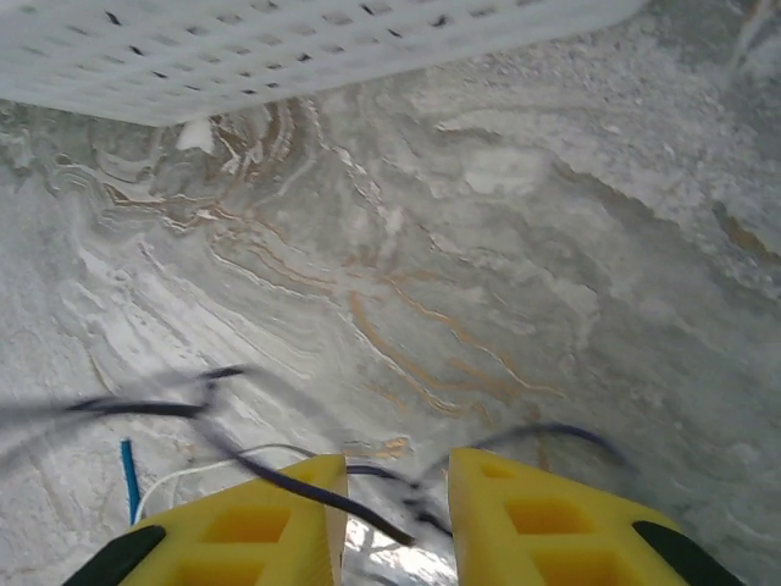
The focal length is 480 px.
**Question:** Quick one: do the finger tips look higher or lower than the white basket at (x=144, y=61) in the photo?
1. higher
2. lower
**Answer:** 2. lower

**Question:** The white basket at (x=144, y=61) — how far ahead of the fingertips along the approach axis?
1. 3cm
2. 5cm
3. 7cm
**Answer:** 3. 7cm

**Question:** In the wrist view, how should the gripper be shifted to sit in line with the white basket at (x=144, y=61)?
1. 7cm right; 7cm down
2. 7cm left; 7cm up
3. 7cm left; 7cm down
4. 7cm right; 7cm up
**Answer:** 2. 7cm left; 7cm up

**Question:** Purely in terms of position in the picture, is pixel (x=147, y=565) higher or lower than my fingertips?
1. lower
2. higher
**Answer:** 1. lower

